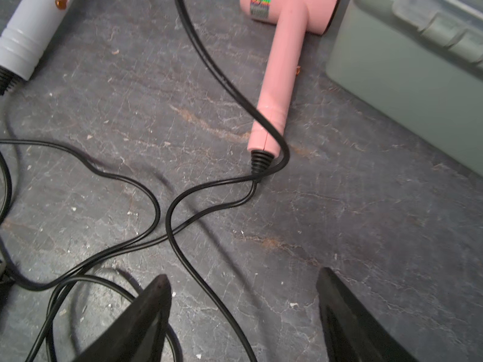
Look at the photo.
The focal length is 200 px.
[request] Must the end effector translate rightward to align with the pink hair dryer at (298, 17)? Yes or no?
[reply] Yes
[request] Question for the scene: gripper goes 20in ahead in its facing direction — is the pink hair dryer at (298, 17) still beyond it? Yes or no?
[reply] No
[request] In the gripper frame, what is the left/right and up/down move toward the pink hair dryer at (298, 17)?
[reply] Right: 2.4in / up: 5.3in
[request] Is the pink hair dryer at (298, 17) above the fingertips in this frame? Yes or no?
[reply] Yes
